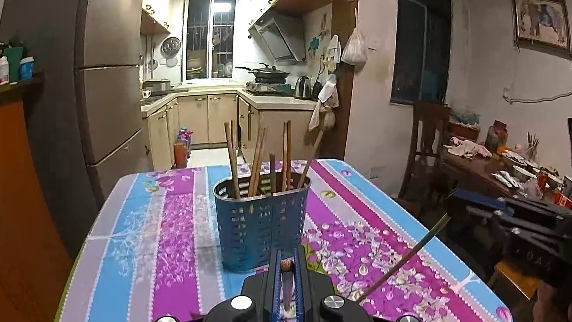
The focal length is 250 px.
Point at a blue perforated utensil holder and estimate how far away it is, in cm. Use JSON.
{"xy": [254, 226], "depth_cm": 35.7}
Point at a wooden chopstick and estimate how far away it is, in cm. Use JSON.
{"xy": [234, 170], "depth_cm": 36.9}
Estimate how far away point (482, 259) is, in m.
1.238
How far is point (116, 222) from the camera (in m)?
0.470
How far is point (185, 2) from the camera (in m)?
2.540
